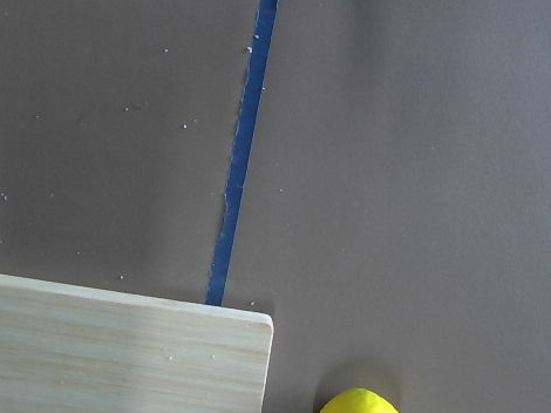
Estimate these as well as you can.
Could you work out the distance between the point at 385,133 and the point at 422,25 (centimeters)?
About 6.3 cm apart.
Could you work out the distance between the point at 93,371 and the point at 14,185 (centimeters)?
About 11.6 cm apart.
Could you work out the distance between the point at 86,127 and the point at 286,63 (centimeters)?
About 12.0 cm apart.
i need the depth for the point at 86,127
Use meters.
Looks like 0.304 m.
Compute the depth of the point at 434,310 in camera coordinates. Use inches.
Around 12.9 in.
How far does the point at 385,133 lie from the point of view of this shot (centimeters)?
31.2 cm.
